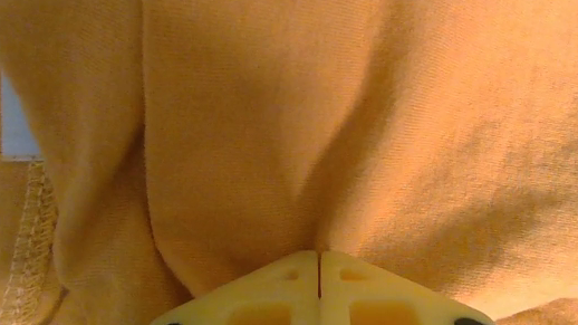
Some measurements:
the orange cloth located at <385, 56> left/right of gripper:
Right
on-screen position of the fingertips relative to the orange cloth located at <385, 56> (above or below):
Below
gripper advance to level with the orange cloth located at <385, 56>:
3 centimeters
